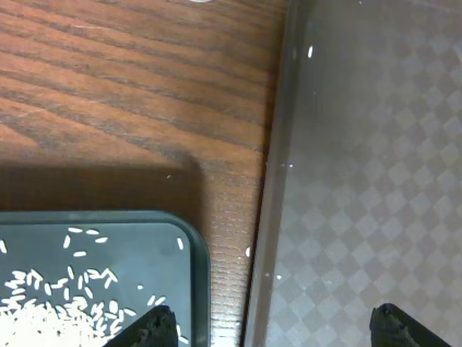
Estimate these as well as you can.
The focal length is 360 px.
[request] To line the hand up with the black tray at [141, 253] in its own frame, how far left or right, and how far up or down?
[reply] left: 7.3 centimeters, down: 4.3 centimeters
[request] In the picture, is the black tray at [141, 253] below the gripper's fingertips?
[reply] no
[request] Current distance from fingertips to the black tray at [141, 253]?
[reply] 12.6 centimeters
